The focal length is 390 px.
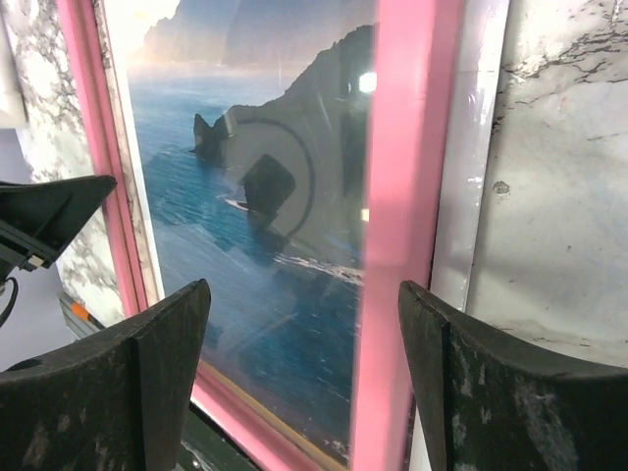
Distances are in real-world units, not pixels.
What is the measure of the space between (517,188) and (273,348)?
0.194 meters

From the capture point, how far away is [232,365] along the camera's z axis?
320 mm

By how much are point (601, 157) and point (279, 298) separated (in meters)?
0.185

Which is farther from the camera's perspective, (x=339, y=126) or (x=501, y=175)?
(x=339, y=126)

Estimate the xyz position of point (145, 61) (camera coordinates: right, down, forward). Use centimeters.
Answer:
(-12.4, -12.8, 27.6)

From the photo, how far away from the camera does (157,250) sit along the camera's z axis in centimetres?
35.5

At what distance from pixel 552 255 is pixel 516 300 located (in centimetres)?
2.4

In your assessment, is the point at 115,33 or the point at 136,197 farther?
the point at 136,197

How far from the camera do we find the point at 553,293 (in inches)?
5.57

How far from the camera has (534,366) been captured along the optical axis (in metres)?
0.065

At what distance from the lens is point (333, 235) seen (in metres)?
0.202

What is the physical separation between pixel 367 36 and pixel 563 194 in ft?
0.317

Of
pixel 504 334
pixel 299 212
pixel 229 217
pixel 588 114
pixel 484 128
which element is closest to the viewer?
pixel 504 334

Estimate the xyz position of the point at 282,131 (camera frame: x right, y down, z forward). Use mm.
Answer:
(-19, -57, 205)

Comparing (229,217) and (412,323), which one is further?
(229,217)

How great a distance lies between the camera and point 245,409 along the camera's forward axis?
324mm

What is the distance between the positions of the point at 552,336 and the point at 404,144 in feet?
0.305

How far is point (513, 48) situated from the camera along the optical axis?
12.8 cm

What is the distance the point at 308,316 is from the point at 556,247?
0.464 ft

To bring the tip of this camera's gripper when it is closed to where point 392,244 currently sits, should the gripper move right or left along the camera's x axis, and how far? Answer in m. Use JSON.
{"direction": "right", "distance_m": 0.037}

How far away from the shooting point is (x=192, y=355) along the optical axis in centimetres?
13.0

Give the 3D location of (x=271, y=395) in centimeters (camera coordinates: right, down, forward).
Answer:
(-3.5, 12.0, 29.3)

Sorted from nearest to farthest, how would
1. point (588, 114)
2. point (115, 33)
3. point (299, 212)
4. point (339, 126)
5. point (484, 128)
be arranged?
point (588, 114) → point (484, 128) → point (339, 126) → point (299, 212) → point (115, 33)

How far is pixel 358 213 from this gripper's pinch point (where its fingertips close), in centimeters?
5.5

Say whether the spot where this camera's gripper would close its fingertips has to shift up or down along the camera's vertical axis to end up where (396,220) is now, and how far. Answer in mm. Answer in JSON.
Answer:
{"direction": "up", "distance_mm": 27}

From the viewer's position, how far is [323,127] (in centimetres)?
18.5

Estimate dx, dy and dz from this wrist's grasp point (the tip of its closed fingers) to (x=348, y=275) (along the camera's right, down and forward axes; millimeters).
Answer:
(23, 0, 54)
